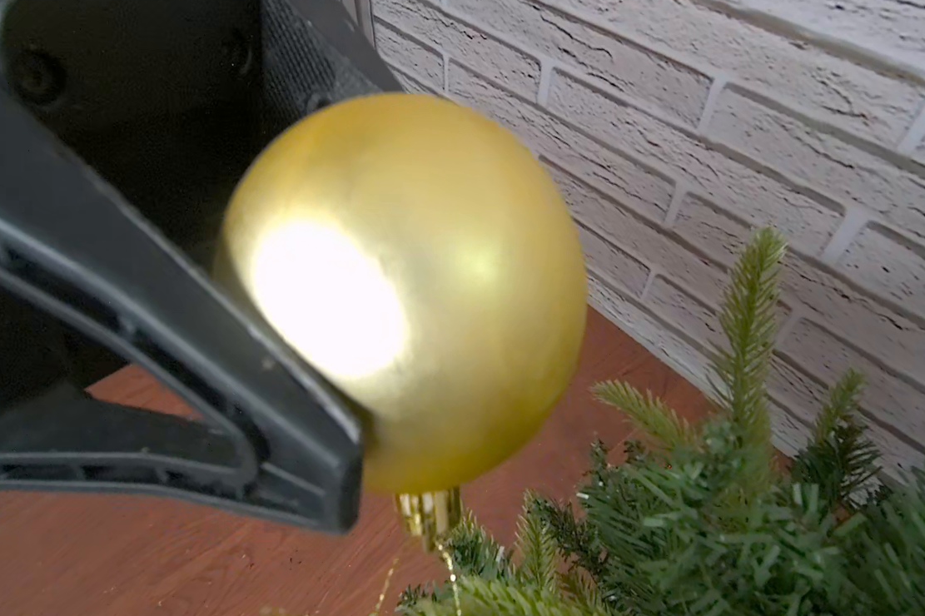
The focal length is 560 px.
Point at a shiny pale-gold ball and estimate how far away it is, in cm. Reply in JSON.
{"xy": [399, 245], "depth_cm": 7.1}
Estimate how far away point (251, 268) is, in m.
0.075
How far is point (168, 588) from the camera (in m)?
0.483
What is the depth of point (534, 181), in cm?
8.2
